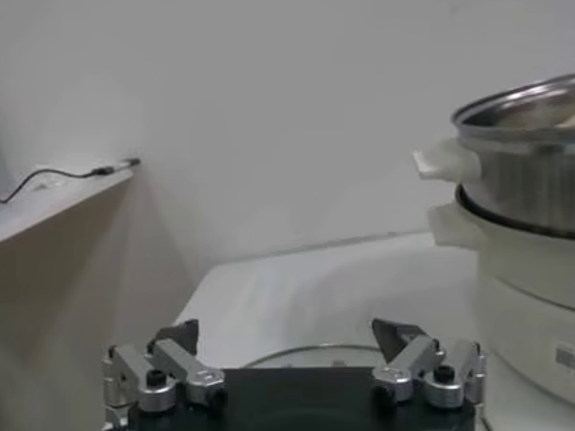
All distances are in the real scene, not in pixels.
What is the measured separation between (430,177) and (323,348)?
0.717 ft

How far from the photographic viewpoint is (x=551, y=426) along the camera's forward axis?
320 millimetres

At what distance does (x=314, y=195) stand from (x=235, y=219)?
0.478 feet

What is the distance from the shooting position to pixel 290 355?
466 mm

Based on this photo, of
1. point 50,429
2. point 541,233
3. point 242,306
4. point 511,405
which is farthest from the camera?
point 50,429

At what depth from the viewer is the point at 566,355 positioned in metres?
0.314

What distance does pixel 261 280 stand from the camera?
0.676 m

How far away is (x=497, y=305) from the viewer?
1.216 feet

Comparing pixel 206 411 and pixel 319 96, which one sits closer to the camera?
pixel 206 411

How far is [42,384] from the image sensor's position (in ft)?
3.031

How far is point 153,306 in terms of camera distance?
833 mm

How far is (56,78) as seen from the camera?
727 mm

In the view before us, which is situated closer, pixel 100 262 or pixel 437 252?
pixel 437 252

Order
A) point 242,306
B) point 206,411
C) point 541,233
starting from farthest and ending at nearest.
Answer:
point 242,306 > point 541,233 > point 206,411

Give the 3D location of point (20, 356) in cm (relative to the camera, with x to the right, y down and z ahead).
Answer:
(-58.7, 30.9, 90.7)

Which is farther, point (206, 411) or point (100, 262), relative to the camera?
point (100, 262)

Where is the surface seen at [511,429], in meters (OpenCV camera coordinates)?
(0.166, 0.159, 0.326)

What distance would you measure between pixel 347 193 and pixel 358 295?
210mm

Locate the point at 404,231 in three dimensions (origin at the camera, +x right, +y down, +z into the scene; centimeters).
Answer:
(19.3, 2.7, 73.2)

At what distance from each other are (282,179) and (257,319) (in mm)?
260

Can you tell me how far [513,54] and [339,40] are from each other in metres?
0.244

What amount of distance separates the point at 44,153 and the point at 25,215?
0.314 m

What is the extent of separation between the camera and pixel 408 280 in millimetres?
580
